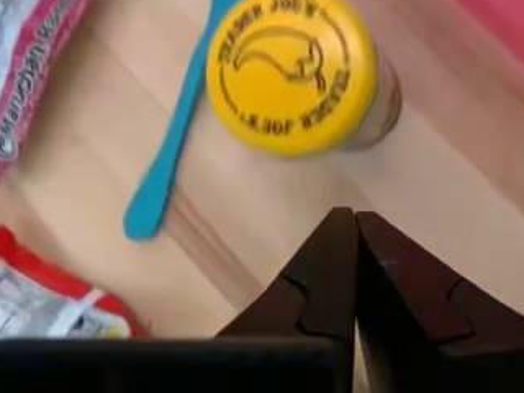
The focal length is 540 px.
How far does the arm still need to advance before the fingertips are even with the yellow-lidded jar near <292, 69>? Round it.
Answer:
0.05 meters
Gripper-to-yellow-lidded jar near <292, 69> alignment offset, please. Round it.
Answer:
0.02 meters left; 0.02 meters up
